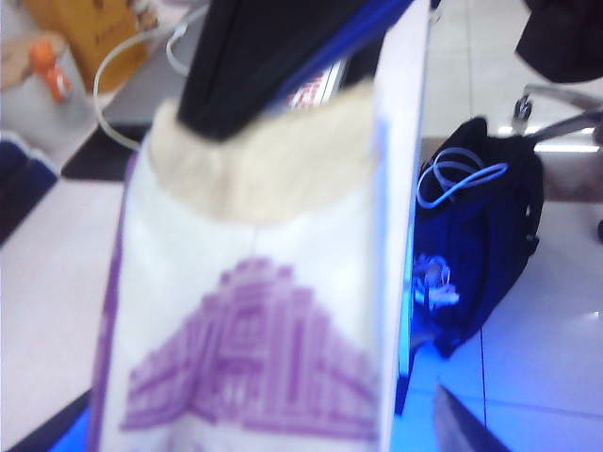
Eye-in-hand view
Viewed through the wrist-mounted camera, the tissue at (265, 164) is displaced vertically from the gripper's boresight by 5 centimetres up.
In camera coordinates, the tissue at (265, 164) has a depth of 7 centimetres.
